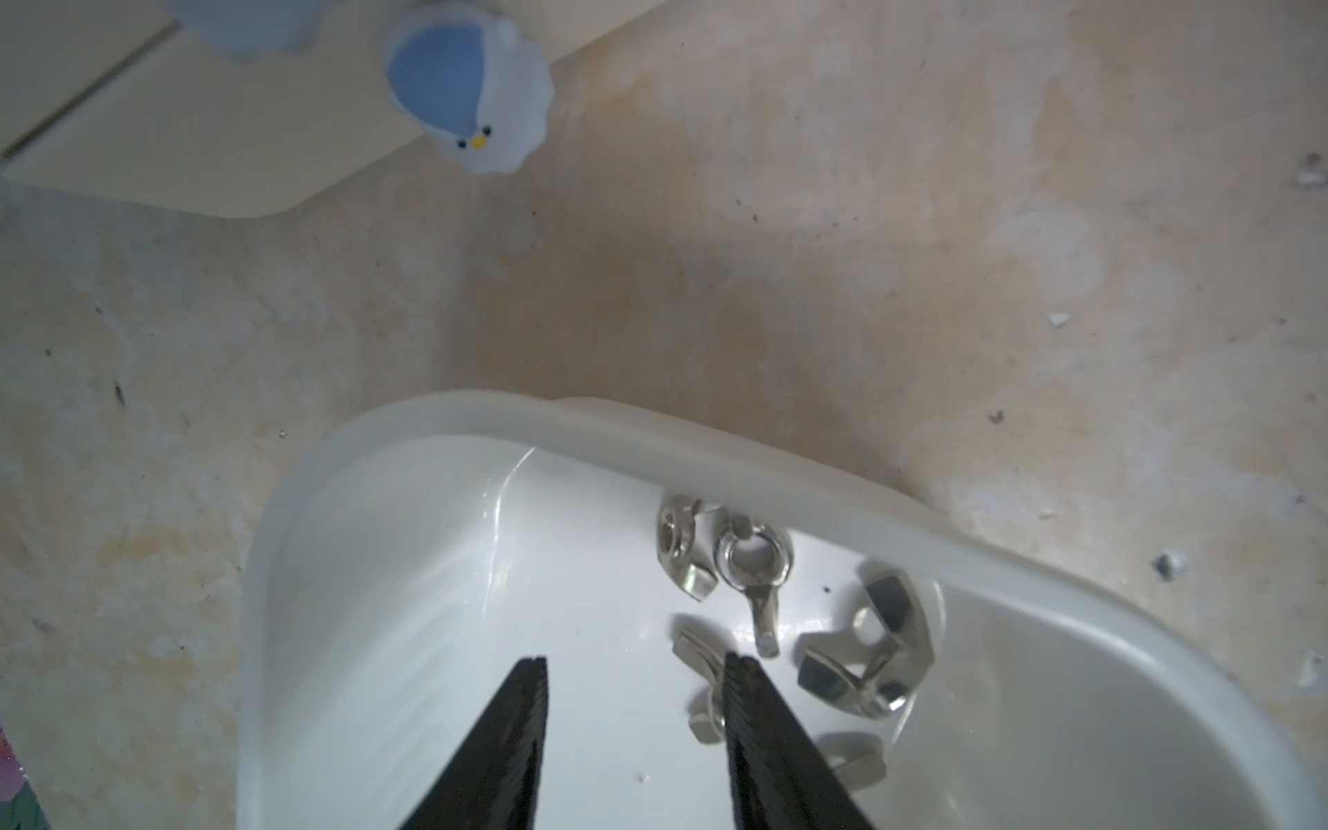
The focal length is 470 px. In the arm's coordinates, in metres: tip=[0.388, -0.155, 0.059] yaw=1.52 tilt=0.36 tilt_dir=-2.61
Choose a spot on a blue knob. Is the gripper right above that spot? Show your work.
Blue knob: pixel (468, 80)
Spot straight below the gripper: (676, 579)
Error right in the image ~ -0.032 m
Error up in the image ~ 0.107 m
Image right, in the arm's axes = (cos(yaw), sin(yaw)) = (cos(1.52), sin(1.52)) = (0.051, 0.999)
Image up, in the arm's axes = (-sin(yaw), cos(yaw)) = (-0.999, 0.051)
Move = error right * image right + error up * image up = -0.032 * (0.051, 0.999) + 0.107 * (-0.999, 0.051) = (-0.109, -0.027) m
Target = tip + move = (0.388, -0.155) + (-0.109, -0.027) = (0.279, -0.182) m
Length of the move = sqrt((-0.109)**2 + (-0.027)**2) = 0.112 m
Lined up (within 0.02 m)? 0.112 >= 0.02, so no
